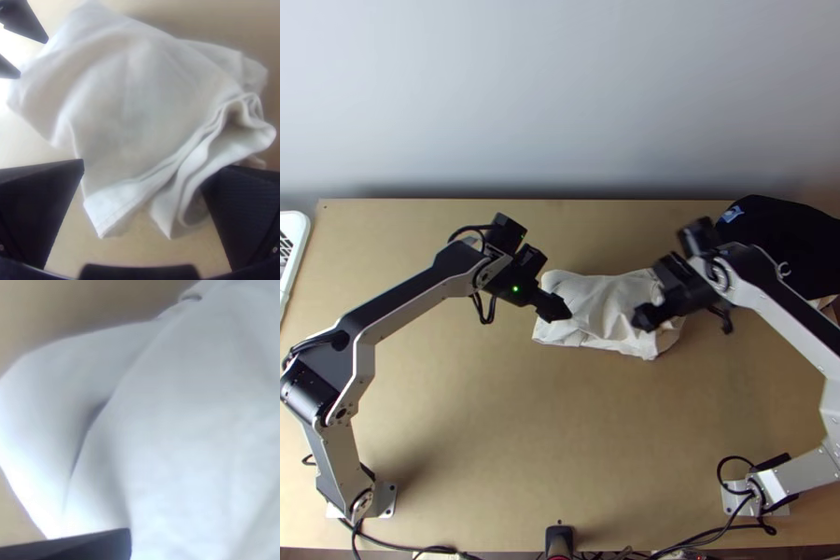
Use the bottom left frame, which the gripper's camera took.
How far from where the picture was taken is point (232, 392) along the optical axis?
0.394 ft

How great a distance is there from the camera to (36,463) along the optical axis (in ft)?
0.41

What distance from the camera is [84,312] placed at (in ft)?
0.75

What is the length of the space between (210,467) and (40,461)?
63 millimetres

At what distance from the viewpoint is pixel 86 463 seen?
12.2 cm

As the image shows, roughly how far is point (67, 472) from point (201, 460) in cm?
4.9

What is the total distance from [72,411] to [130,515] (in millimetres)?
44

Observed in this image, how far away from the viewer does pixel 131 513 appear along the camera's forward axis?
11.7cm

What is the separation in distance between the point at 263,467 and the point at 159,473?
0.117 feet

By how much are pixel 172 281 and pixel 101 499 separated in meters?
0.20

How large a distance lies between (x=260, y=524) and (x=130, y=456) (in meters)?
0.05

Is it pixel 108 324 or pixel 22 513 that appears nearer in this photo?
pixel 22 513

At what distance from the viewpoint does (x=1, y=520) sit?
6.75 inches

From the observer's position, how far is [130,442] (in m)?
0.12

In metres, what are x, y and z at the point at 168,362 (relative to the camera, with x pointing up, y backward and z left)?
(0.021, -0.127, -0.010)

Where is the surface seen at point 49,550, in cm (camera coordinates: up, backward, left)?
(-2.8, -7.1, 2.1)

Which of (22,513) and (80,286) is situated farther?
(80,286)

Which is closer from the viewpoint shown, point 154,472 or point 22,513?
point 154,472

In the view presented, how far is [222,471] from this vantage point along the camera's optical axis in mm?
113

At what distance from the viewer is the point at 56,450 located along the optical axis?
0.13 meters

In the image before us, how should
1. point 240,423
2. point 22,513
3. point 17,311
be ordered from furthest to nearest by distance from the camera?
1. point 17,311
2. point 22,513
3. point 240,423

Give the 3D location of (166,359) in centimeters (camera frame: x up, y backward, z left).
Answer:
(2.2, -12.8, -1.0)

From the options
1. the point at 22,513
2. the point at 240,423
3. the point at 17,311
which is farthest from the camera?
the point at 17,311
